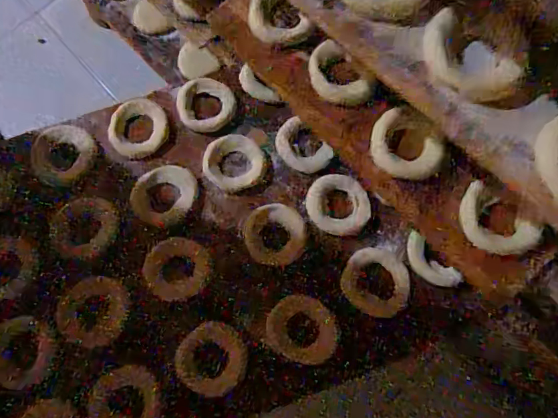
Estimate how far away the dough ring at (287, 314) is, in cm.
54.1
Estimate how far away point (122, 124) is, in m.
0.617
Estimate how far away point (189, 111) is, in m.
0.624
